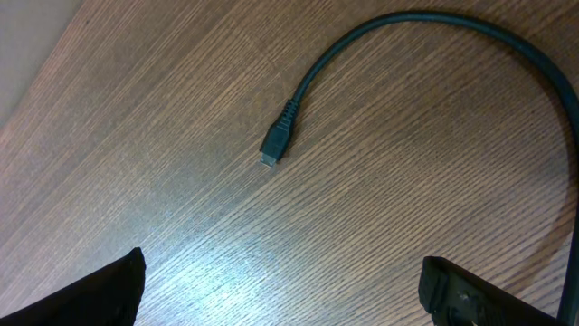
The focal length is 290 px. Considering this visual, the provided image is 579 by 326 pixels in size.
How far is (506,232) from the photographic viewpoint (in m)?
0.15

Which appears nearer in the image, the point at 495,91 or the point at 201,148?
the point at 495,91

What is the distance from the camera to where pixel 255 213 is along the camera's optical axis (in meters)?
0.20

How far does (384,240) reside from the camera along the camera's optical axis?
0.17m

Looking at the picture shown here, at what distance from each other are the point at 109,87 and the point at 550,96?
0.31m

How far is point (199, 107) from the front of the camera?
22.2cm

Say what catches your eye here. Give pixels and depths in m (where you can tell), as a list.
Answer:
- small plug [275, 144]: 0.190 m
- separate black cable [374, 23]

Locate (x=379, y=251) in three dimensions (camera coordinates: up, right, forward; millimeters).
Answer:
(-53, 55, 174)

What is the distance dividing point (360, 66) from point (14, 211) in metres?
0.38

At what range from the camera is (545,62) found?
0.14 meters

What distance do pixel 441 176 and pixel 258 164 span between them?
11.3 centimetres

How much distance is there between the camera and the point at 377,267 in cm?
17.4

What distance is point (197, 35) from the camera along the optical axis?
8.78 inches

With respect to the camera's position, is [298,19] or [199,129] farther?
[199,129]

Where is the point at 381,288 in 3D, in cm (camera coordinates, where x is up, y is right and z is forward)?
(-7.5, 5.6, 17.3)

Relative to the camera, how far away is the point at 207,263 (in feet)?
0.72

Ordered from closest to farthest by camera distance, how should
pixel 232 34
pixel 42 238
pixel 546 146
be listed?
1. pixel 546 146
2. pixel 232 34
3. pixel 42 238

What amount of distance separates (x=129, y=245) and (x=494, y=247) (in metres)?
0.26
